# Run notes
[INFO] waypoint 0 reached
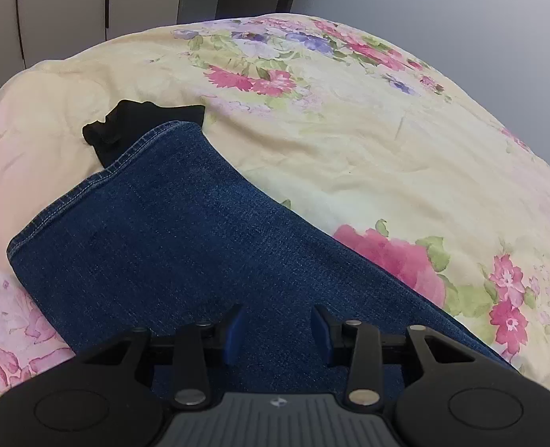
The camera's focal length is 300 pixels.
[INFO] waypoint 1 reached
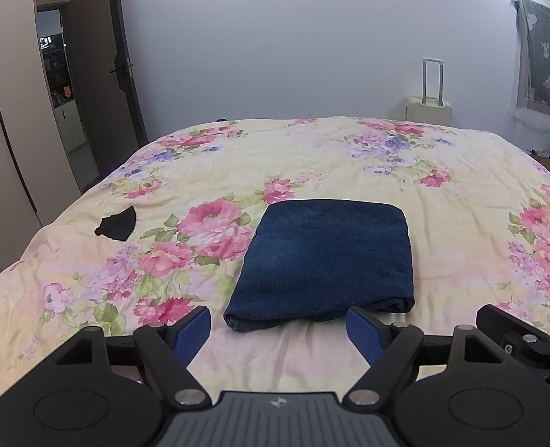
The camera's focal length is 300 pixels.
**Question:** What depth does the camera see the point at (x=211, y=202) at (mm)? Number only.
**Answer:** 704

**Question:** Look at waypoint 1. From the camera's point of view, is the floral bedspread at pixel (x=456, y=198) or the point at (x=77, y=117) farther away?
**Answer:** point at (x=77, y=117)

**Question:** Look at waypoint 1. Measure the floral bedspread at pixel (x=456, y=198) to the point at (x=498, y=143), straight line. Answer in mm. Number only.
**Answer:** 627

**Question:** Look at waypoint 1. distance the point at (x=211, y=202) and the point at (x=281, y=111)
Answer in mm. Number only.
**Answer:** 1836

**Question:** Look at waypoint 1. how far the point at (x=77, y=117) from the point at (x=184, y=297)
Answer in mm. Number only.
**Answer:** 4838

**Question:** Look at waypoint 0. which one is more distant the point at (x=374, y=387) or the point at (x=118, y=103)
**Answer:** point at (x=118, y=103)

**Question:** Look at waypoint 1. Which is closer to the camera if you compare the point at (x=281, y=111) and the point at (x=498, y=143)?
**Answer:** point at (x=498, y=143)

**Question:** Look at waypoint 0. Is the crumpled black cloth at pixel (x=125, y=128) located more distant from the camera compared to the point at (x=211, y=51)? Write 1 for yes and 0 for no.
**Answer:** 0

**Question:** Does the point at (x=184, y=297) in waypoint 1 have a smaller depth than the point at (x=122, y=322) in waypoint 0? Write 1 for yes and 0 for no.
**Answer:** 0

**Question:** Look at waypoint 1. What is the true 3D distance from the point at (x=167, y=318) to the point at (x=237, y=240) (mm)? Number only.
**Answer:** 218

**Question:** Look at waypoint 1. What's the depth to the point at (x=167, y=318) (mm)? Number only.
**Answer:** 430

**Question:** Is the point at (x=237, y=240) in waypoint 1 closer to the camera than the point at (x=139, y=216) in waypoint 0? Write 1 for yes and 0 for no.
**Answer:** 0

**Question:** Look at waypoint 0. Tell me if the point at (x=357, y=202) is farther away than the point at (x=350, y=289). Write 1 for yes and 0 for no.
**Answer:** 1

